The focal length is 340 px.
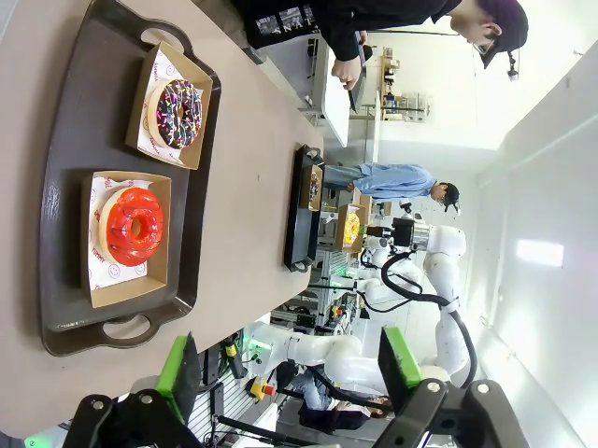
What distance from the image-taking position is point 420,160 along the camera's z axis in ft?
15.378

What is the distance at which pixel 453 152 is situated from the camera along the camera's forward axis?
14.659ft

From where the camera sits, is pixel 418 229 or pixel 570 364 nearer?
pixel 418 229

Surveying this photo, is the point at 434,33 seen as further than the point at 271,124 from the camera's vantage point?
Yes

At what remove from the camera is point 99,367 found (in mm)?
355

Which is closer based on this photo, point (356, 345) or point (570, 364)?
point (356, 345)

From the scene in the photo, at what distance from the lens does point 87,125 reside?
310mm

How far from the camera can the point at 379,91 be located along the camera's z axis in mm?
4571

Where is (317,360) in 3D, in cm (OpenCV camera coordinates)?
(6.6, 46.7, 113.1)

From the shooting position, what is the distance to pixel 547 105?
8.626 feet

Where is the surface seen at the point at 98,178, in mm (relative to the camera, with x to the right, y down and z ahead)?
(-218, -54, 322)

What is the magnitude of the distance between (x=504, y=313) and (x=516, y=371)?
830 millimetres

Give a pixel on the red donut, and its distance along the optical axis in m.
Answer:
(132, 227), 0.364 m

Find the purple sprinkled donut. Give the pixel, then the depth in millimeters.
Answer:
(177, 112), 397 millimeters

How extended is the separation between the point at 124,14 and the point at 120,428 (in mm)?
406

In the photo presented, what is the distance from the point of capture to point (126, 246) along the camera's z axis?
0.348 m

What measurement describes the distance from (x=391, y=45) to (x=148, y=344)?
5492 millimetres

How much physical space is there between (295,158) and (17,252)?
2.719 feet

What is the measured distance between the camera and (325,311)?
2.680 metres
